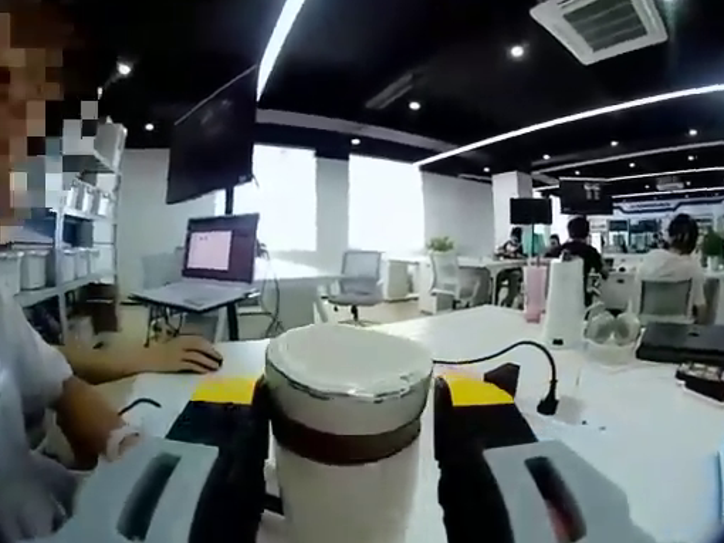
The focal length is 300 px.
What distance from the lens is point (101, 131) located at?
6.117ft

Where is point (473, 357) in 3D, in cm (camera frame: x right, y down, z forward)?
(25.2, 19.8, 62.9)

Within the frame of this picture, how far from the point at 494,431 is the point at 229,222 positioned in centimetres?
97.3

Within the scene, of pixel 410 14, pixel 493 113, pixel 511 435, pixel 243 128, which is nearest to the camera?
pixel 511 435

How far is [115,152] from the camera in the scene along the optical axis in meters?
2.06

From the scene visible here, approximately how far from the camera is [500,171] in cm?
517.8

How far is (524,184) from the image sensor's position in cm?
473.2

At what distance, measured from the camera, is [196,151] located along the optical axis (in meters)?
0.84

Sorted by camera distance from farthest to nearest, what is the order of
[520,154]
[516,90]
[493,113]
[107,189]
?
[520,154]
[493,113]
[516,90]
[107,189]

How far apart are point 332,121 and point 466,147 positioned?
225.9 centimetres

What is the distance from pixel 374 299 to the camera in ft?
10.00

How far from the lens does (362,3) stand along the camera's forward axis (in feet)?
5.65

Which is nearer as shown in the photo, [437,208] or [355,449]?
[355,449]

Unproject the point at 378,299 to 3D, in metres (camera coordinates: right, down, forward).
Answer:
(0.169, 0.285, 3.083)

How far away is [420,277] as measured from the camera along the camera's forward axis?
13.134 feet

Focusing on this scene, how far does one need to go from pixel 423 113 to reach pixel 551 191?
3.16 meters

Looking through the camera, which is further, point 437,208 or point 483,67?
point 437,208

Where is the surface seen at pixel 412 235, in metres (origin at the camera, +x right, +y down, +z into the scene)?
(0.910, -0.644, 5.323)

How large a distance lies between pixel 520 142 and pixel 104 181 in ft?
19.46

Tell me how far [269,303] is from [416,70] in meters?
2.87

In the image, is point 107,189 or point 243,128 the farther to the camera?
point 107,189

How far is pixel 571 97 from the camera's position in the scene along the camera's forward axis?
100.24 inches

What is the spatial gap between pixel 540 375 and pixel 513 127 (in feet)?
14.67
